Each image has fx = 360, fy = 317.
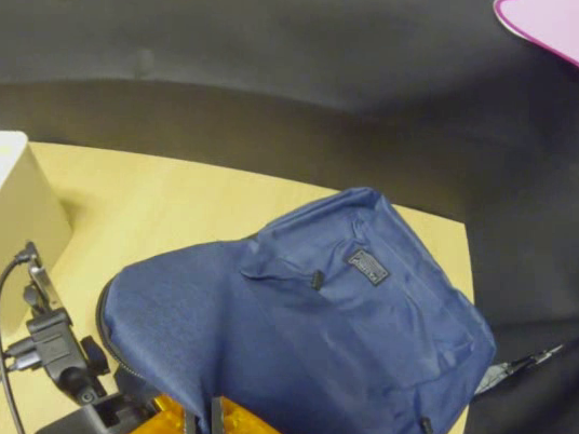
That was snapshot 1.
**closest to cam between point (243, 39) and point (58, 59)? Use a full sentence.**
Point (243, 39) and point (58, 59) differ in depth, and the closer of them is point (243, 39).

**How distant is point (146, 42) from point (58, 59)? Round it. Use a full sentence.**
A straight line from point (58, 59) to point (146, 42) would be 17 centimetres long.

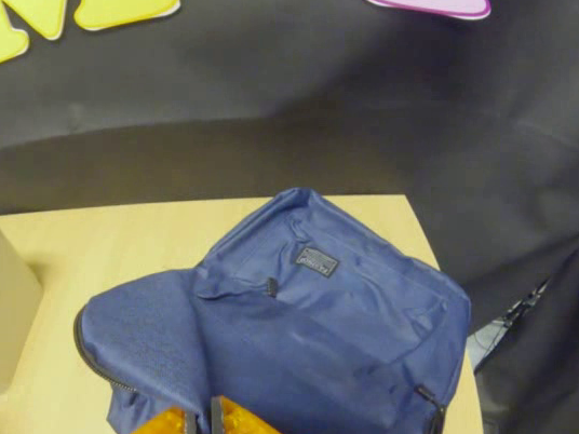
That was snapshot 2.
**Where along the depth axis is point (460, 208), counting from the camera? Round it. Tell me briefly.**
Point (460, 208) sits 50 centimetres from the camera.

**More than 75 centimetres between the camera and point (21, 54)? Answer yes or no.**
no

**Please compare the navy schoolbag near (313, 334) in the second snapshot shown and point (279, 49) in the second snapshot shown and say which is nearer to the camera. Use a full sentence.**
Of the navy schoolbag near (313, 334) in the second snapshot shown and point (279, 49) in the second snapshot shown, the lower depth value goes to the navy schoolbag near (313, 334) in the second snapshot shown.

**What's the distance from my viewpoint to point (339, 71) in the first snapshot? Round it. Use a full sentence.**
The z-distance from the camera to point (339, 71) in the first snapshot is 36 centimetres.

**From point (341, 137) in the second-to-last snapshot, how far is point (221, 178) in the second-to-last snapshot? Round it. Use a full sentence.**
Between point (341, 137) in the second-to-last snapshot and point (221, 178) in the second-to-last snapshot, the distance is 19 centimetres.

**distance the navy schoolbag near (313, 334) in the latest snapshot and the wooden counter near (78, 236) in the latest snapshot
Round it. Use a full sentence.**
In the real scene, the navy schoolbag near (313, 334) in the latest snapshot and the wooden counter near (78, 236) in the latest snapshot are separated by 41 centimetres, point to point.

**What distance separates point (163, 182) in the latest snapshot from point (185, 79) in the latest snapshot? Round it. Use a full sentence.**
The distance from point (163, 182) in the latest snapshot to point (185, 79) in the latest snapshot is 19 centimetres.

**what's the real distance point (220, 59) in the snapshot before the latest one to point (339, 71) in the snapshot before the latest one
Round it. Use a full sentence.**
Point (220, 59) in the snapshot before the latest one and point (339, 71) in the snapshot before the latest one are 14 centimetres apart.

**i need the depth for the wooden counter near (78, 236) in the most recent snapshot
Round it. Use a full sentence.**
The wooden counter near (78, 236) in the most recent snapshot appears at a camera distance of 50 centimetres.

